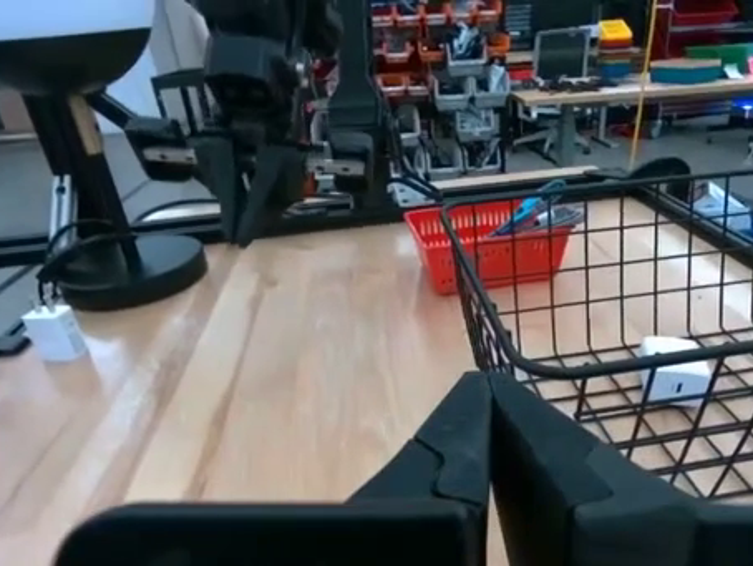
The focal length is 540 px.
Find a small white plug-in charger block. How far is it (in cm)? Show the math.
Pixel: (52, 331)
Opposite edges: (42, 305), (64, 361)
Size in the image = sqrt((64 - 42)^2 + (361 - 305)^2) = 60 px
Physical size ≈ 5.1 cm
Depth = focal length * physical size / size in the image = 540 * 5.1 / 60 = 45.9 cm
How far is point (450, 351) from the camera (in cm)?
44.1
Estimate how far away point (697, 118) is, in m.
4.504
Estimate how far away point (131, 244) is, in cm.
60.0
